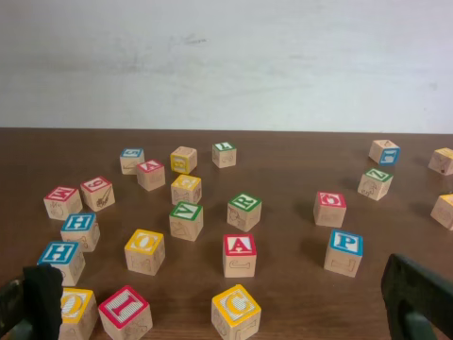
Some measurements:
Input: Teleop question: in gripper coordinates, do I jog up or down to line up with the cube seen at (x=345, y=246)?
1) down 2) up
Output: 1) down
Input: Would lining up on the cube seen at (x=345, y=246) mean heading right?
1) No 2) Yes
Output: 2) Yes
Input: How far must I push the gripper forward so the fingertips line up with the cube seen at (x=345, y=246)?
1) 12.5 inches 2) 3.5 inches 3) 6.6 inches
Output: 3) 6.6 inches
